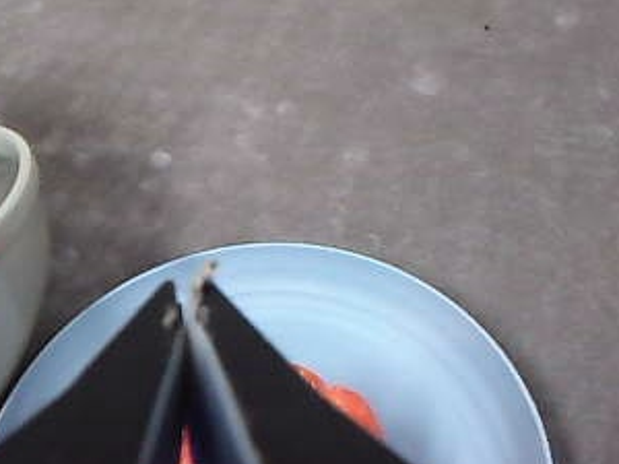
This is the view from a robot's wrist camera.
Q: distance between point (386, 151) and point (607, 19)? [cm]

14.7 centimetres

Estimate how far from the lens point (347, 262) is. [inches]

15.4 inches

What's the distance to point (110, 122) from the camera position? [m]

0.506 metres

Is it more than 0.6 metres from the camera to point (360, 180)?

no

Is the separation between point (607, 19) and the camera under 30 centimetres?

no

